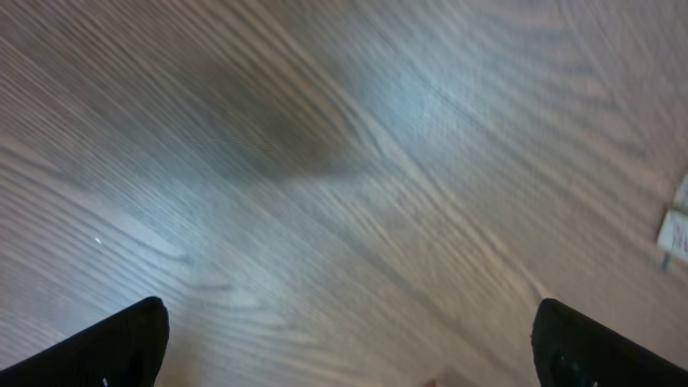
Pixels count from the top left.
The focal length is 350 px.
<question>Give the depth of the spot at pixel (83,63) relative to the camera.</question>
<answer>7.9 in</answer>
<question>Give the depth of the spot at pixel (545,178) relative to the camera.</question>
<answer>10.0 in</answer>
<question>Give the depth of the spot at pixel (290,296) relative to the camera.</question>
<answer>10.7 in</answer>
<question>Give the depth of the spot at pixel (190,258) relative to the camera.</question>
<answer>10.0 in</answer>
